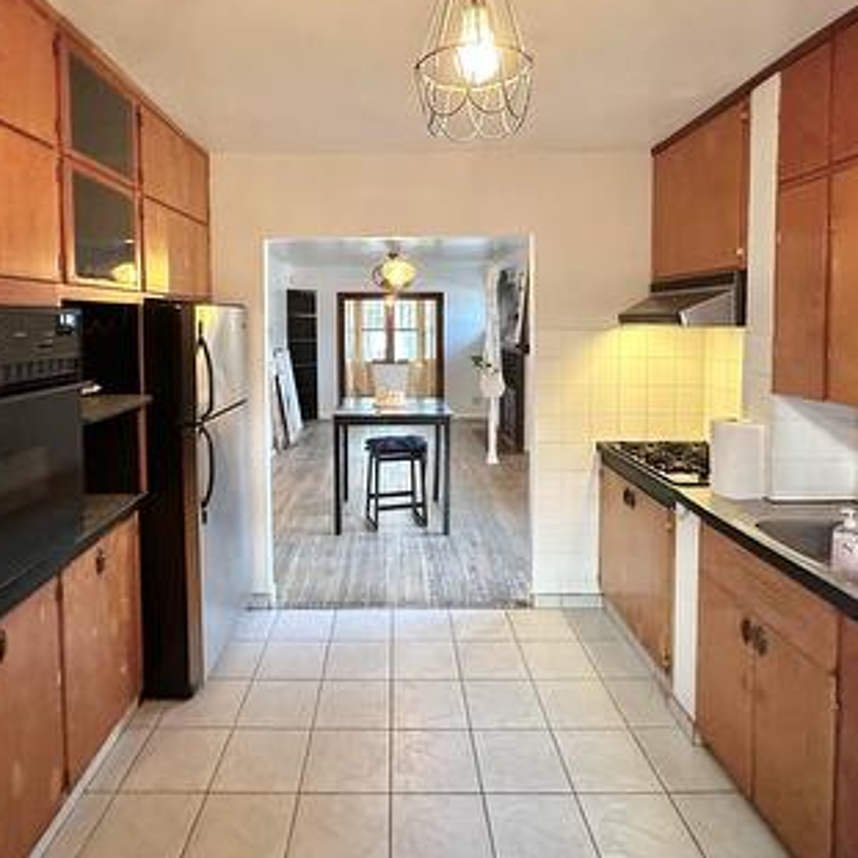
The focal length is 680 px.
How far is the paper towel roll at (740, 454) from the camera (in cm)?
245.1
